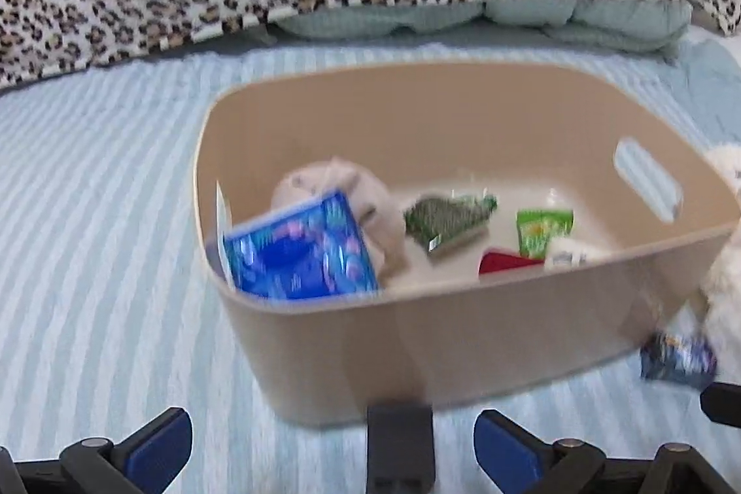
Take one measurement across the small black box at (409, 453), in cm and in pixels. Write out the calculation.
Actual size ≈ 3.2 cm
Endpoints: (366, 453), (435, 453)
Apparent size = 435 - 366 = 69 px
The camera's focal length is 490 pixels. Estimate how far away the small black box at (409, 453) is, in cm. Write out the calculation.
Distance from the camera = focal length × actual size / apparent size = 490 × 3.2 / 69 = 22.7 cm
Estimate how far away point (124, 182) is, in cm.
39.3
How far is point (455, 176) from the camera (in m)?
0.369
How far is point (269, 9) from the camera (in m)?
0.534
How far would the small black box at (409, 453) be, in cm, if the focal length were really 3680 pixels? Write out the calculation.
Distance from the camera = focal length × actual size / apparent size = 3680 × 3.2 / 69 = 170.7 cm
